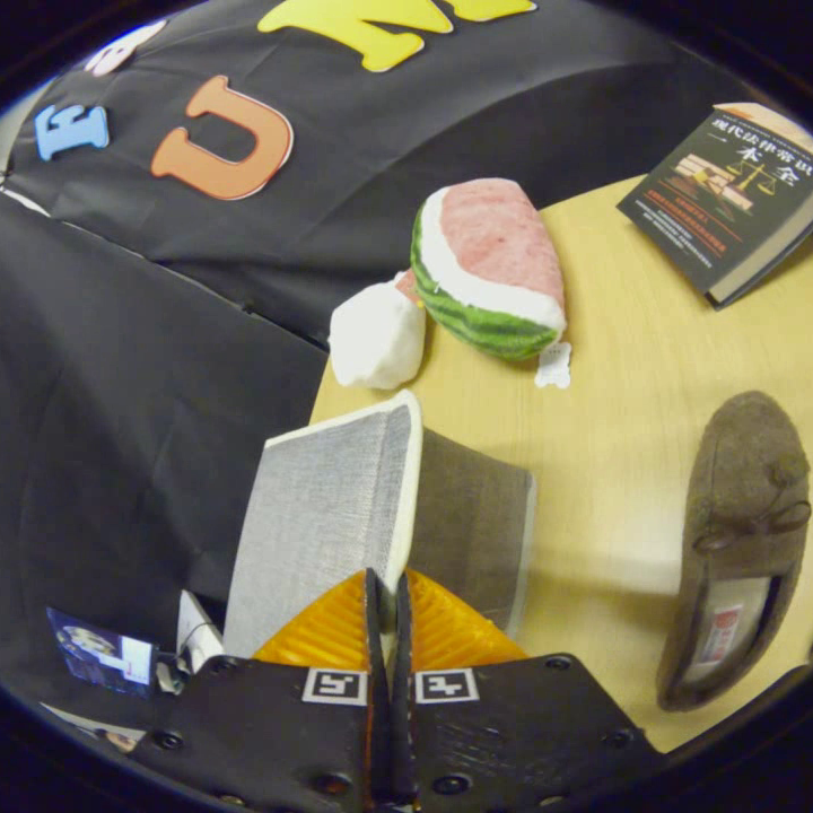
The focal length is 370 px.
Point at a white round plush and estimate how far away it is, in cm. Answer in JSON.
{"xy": [376, 320], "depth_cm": 43.3}
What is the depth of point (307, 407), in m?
1.07
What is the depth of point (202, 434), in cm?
89.4
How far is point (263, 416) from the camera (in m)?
0.99
